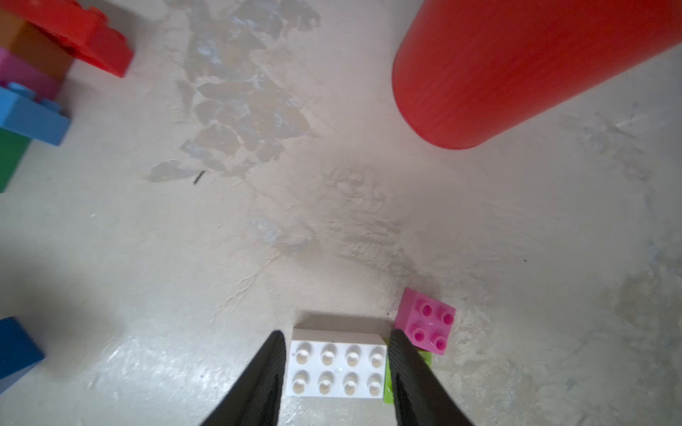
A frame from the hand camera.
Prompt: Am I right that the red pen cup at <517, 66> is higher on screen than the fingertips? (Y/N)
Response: Y

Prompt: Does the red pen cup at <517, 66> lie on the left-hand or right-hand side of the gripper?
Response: right

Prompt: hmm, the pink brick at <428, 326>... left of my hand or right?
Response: right

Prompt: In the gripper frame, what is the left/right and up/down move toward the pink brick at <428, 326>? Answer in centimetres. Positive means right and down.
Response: (6.2, 5.4)

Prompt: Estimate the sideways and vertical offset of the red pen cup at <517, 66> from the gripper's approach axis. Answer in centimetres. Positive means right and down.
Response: (8.6, -9.5)

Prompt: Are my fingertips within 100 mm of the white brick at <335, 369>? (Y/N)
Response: Y

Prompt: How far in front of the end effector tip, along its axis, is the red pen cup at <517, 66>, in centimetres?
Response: 7.1

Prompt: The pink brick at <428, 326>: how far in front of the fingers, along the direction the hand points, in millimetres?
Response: 53

